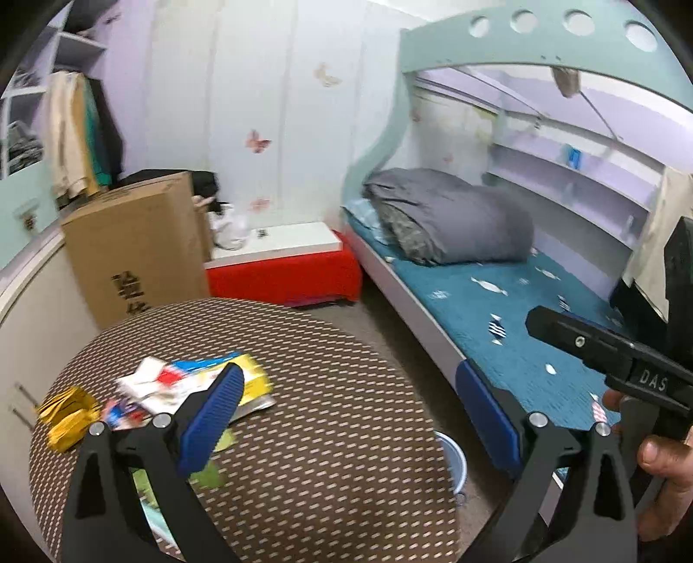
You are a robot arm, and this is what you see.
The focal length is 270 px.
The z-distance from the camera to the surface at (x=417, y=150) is 58.8 in.
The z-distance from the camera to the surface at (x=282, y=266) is 49.0 in.
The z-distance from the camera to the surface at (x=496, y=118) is 58.3 in.
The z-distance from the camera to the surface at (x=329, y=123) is 49.2 in.
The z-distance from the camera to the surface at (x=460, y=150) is 61.8 in.
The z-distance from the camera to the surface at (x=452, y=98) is 52.0 in.
